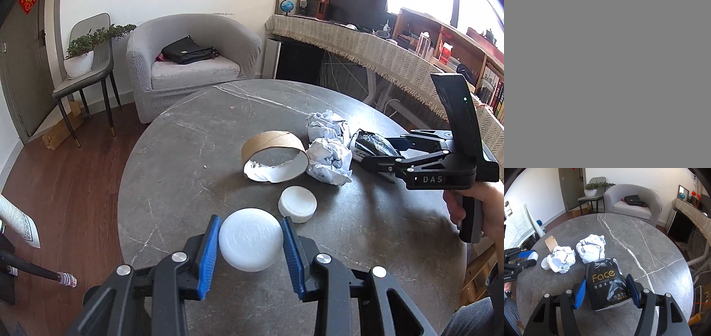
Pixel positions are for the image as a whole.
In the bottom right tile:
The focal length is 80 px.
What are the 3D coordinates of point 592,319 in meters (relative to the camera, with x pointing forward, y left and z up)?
(0.084, 0.021, -0.092)

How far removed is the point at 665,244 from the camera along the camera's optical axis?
0.18 meters

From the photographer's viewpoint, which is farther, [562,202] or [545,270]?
[562,202]

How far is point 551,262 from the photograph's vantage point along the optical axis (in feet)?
0.38

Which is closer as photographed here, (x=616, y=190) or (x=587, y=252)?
(x=587, y=252)

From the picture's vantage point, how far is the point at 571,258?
123mm

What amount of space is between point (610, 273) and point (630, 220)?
0.22m

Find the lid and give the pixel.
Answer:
(533, 256)

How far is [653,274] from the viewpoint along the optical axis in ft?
0.41

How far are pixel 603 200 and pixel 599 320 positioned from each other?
5.717ft

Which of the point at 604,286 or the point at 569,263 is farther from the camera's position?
the point at 569,263

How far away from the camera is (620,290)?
0.09 meters

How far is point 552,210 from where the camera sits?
1444 mm

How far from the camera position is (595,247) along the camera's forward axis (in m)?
0.13

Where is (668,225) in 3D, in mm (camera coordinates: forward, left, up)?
(999, -1060, 507)

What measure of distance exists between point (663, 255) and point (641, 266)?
0.238 ft

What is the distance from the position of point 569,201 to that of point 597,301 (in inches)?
102.16

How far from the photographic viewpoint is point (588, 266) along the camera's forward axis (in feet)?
0.38
